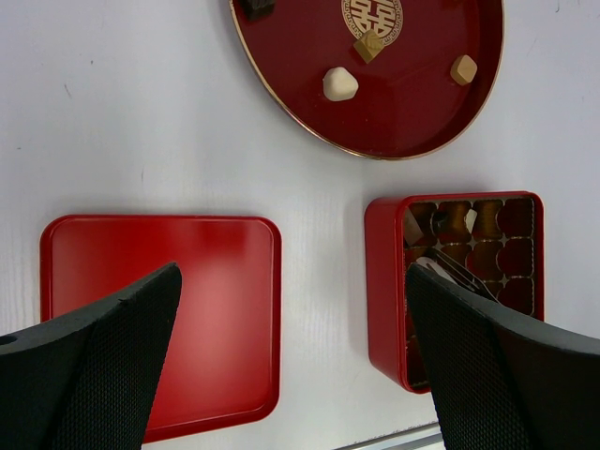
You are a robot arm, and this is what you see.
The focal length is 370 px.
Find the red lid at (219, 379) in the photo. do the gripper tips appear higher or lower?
higher
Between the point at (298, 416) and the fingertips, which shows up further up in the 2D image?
the fingertips
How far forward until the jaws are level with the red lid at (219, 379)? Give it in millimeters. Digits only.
23
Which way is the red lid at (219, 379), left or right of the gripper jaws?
left
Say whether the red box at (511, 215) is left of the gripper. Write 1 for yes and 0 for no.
0
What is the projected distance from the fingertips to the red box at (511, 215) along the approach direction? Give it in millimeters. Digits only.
176
